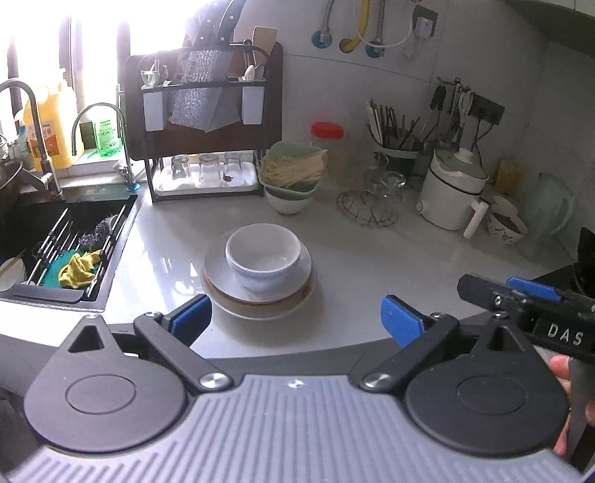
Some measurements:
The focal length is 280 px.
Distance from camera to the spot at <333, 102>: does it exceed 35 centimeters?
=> yes
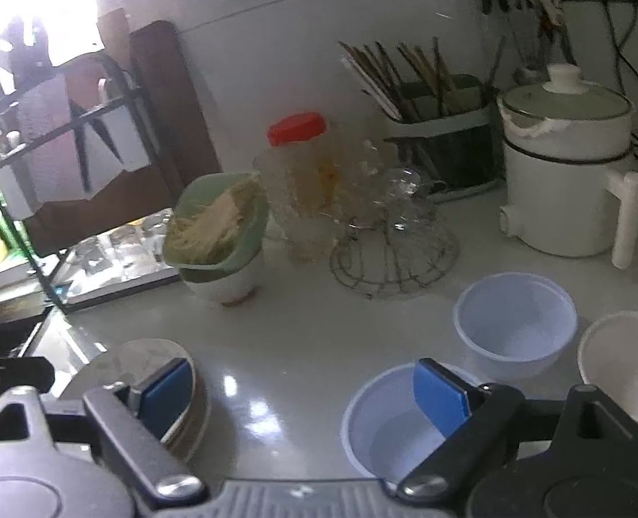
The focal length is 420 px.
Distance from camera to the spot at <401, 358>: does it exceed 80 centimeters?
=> no
